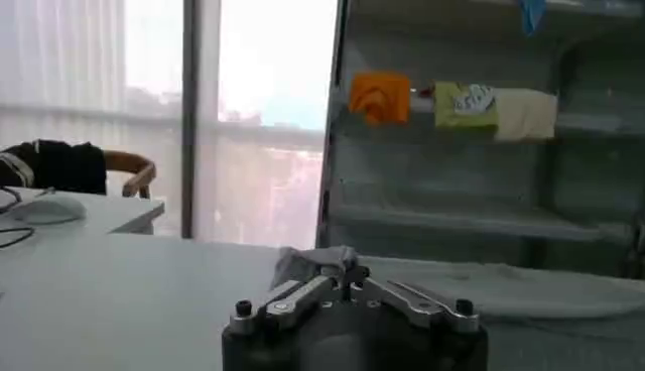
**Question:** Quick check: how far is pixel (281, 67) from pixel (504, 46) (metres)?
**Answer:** ~1.00 meters.

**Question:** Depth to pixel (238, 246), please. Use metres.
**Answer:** ~0.53 meters.

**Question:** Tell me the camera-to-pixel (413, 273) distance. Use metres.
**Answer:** ~0.50 meters.

